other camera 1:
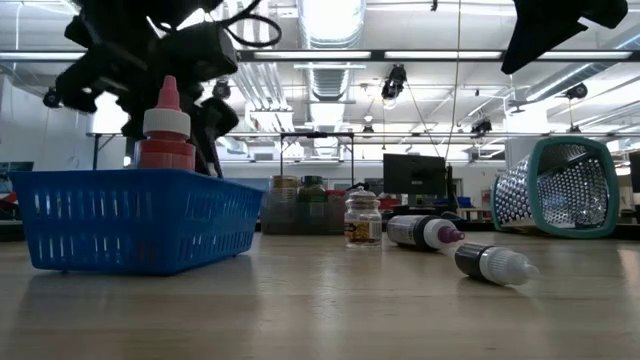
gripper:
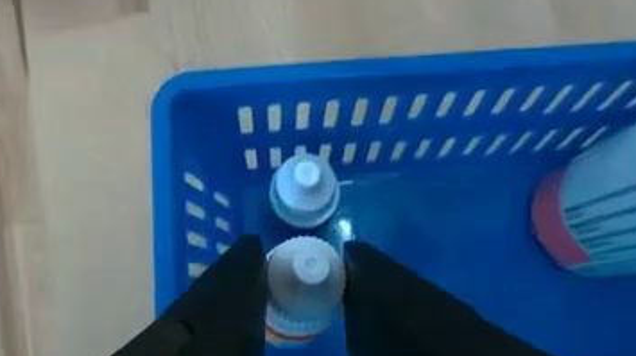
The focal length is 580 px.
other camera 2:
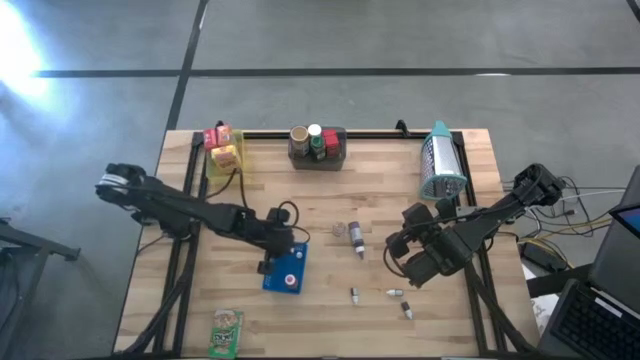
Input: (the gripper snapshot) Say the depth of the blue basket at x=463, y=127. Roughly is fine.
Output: 16 cm
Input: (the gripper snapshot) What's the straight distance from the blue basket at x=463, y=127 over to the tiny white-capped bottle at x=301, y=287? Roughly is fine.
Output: 8 cm
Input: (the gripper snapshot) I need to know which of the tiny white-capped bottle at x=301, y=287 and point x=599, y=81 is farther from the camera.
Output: point x=599, y=81
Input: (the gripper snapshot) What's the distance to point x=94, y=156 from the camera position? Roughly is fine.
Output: 18 cm
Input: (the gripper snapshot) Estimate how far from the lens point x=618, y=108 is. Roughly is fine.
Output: 15 cm
